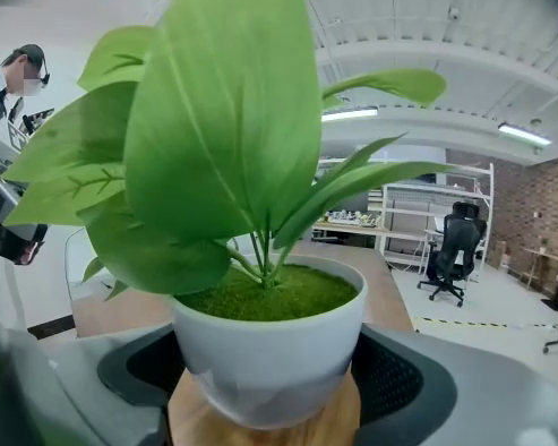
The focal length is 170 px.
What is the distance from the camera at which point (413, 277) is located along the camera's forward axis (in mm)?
2256

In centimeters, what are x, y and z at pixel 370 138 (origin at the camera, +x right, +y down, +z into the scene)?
(184.7, -173.2, 316.6)

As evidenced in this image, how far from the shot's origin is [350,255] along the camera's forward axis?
28.90 inches

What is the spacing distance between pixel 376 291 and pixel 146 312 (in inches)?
20.14

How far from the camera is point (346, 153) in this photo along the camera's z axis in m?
4.229

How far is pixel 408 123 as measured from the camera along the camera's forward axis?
106.31 inches

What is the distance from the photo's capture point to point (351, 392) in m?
0.131

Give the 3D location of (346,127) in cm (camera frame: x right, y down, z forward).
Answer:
(142.4, -202.6, 334.0)

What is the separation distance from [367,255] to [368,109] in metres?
2.586

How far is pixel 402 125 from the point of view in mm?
2799

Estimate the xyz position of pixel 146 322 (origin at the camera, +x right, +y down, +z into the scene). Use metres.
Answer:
(-0.227, 0.164, 0.216)

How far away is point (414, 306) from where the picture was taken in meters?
1.539

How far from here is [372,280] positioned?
456mm

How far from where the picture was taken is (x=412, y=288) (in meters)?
1.942

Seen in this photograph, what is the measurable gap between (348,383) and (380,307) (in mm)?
211
